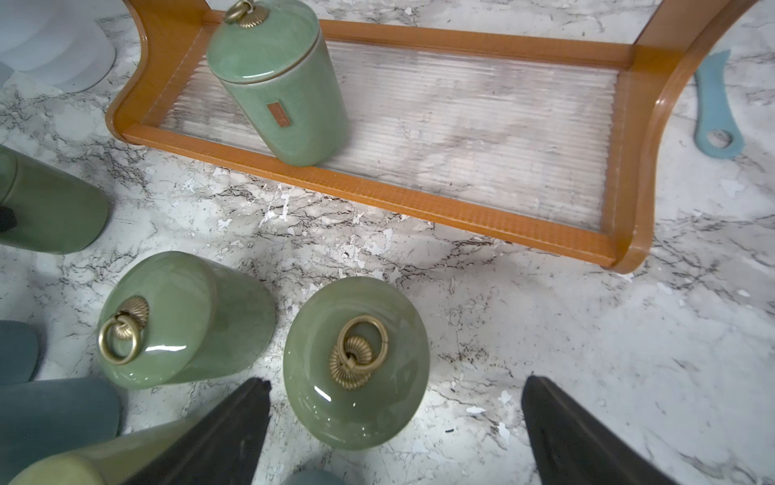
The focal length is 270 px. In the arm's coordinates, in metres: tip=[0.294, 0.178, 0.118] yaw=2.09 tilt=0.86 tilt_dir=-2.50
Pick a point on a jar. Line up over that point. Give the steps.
Jar: at (356, 381)
Where the gripper would land: (398, 388)
Error right in the picture ≈ -0.018 m
Error up in the picture ≈ 0.002 m
Picture right, in the arm's axes = (cos(yaw), sin(yaw)) = (cos(2.09), sin(2.09)) = (-0.496, 0.868)
Picture up, in the arm's axes = (-sin(yaw), cos(yaw)) = (-0.868, -0.496)
Move = error right × picture right + error up × picture up = -0.018 × (-0.496, 0.868) + 0.002 × (-0.868, -0.496) = (0.007, -0.017) m
New position = tip + move = (0.294, 0.178) + (0.007, -0.017) = (0.301, 0.161) m
Length of the move = √(0.007² + (-0.017)²) = 0.018 m
Lined up before moving (within 0.02 m)? 0.018 < 0.02, so yes
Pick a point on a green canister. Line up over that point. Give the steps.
Green canister: at (267, 51)
Where the gripper would land: (398, 388)
Error right in the picture ≈ -0.079 m
Error up in the picture ≈ 0.176 m
Picture right, in the arm's axes = (cos(yaw), sin(yaw)) = (cos(2.09), sin(2.09)) = (-0.496, 0.868)
Picture up, in the arm's axes = (-sin(yaw), cos(yaw)) = (-0.868, -0.496)
Move = error right × picture right + error up × picture up = -0.079 × (-0.496, 0.868) + 0.176 × (-0.868, -0.496) = (-0.114, -0.156) m
New position = tip + move = (0.294, 0.178) + (-0.114, -0.156) = (0.180, 0.022) m
Length of the move = √((-0.114)² + (-0.156)²) = 0.193 m
Lined up before moving (within 0.02 m)? 0.193 ≥ 0.02, so no
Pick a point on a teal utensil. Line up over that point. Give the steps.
Teal utensil: at (709, 112)
Where the gripper would land: (398, 388)
Error right in the picture ≈ 0.253 m
Error up in the picture ≈ 0.192 m
Picture right, in the arm's axes = (cos(yaw), sin(yaw)) = (cos(2.09), sin(2.09)) = (-0.496, 0.868)
Picture up, in the arm's axes = (-sin(yaw), cos(yaw)) = (-0.868, -0.496)
Move = error right × picture right + error up × picture up = 0.253 × (-0.496, 0.868) + 0.192 × (-0.868, -0.496) = (-0.292, 0.124) m
New position = tip + move = (0.294, 0.178) + (-0.292, 0.124) = (0.002, 0.302) m
Length of the move = √((-0.292)² + 0.124²) = 0.317 m
Lined up before moving (within 0.02 m)? 0.317 ≥ 0.02, so no
